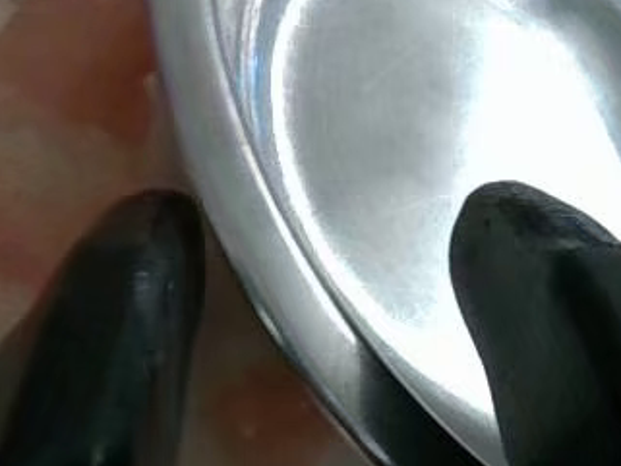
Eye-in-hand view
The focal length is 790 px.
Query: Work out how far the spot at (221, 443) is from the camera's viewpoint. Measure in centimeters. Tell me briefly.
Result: I'd say 11.2 centimeters.
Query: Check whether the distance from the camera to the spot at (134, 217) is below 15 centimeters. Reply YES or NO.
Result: YES
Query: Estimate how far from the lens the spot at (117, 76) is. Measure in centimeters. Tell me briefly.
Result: The camera is 12.8 centimeters from the spot at (117, 76).
